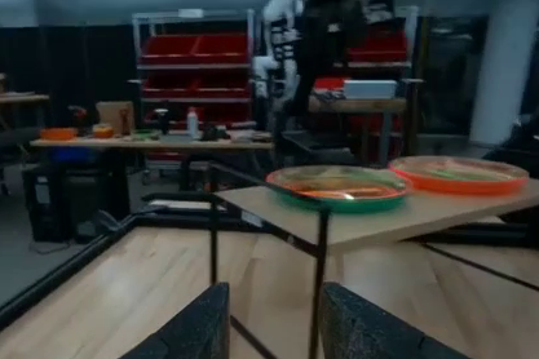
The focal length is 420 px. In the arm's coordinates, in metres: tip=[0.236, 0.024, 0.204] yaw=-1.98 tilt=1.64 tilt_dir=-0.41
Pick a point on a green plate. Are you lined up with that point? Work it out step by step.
Green plate: pixel (336, 187)
Going straight down, the gripper lands: below the picture
Offset right in the picture: about 0.096 m
Offset up in the picture: about 0.379 m
Picture right, in the arm's axes = (cos(yaw), sin(yaw)) = (cos(-1.98), sin(-1.98)) = (-0.398, -0.917)
Picture up, in the arm's axes = (-sin(yaw), cos(yaw)) = (0.917, -0.398)
Move = offset right * picture right + offset up * picture up = 0.096 * (-0.398, -0.917) + 0.379 * (0.917, -0.398) = (0.309, -0.239) m
Goal = tip + move = (0.236, 0.024) + (0.309, -0.239) = (0.545, -0.215) m
Length of the move = sqrt(0.309^2 + (-0.239)^2) = 0.391 m
Lined up (within 0.02 m)? 0.391 >= 0.02, so no
